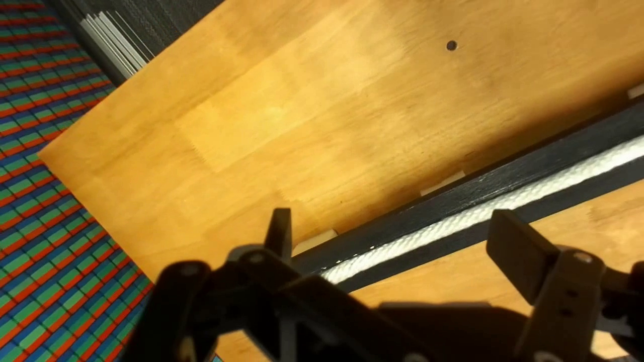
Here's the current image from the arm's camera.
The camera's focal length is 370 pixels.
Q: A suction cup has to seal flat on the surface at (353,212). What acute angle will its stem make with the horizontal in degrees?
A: About 90°
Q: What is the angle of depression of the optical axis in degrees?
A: About 62°
